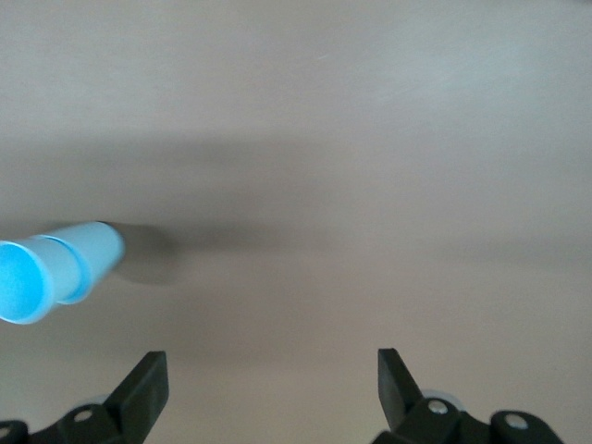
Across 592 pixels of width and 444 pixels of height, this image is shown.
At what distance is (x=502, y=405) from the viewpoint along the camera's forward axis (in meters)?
0.466

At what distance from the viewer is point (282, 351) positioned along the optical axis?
0.473 meters

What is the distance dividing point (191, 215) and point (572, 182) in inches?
16.45

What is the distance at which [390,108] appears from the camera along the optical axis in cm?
36.6

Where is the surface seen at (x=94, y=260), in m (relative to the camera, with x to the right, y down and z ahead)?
(-0.216, 0.039, 0.377)

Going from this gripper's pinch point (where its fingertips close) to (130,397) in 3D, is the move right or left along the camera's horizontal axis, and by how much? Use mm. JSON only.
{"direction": "left", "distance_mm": 44}

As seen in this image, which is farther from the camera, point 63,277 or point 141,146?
point 141,146

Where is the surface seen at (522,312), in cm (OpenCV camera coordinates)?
(26.7, 10.6, 42.3)

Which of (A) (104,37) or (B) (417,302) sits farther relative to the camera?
(B) (417,302)

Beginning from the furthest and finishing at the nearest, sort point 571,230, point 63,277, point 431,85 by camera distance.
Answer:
1. point 571,230
2. point 431,85
3. point 63,277

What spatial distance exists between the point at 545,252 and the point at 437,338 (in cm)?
15.8

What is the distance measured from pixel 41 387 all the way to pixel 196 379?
0.237 m

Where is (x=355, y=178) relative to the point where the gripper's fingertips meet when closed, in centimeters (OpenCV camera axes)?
(7.4, -10.8, 22.9)

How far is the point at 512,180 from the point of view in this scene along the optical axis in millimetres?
376

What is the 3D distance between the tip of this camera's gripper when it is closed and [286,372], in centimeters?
35.0

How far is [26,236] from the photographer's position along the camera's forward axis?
450 mm

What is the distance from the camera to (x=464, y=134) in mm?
368

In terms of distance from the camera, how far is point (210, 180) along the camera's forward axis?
0.408 metres

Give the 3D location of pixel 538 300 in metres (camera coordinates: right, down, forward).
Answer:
(0.283, 0.090, 0.417)

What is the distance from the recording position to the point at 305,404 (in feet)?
1.630

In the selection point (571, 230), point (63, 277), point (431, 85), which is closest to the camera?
point (63, 277)

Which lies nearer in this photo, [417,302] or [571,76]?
[571,76]

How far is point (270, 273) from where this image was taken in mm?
438

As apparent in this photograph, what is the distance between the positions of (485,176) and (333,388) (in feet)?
1.081

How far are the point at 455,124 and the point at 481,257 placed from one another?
154 millimetres

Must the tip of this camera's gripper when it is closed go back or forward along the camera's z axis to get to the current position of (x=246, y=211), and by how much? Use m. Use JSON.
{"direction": "forward", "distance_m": 0.252}

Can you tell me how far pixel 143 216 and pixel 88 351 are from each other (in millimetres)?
227
